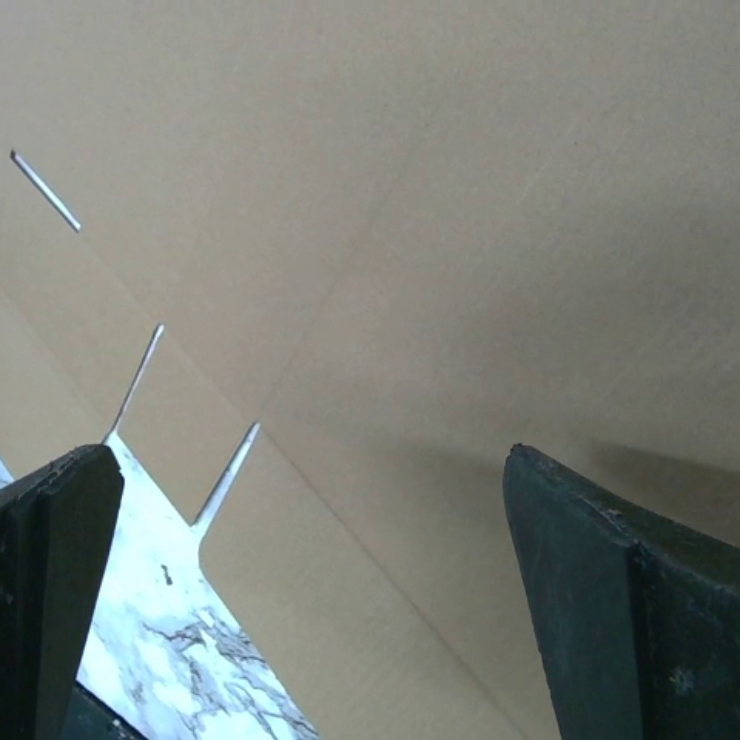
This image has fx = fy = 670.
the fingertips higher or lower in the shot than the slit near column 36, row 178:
lower
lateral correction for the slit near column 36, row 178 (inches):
left 4.9
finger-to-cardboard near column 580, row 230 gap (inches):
3.3
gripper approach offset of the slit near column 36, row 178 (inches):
6.9
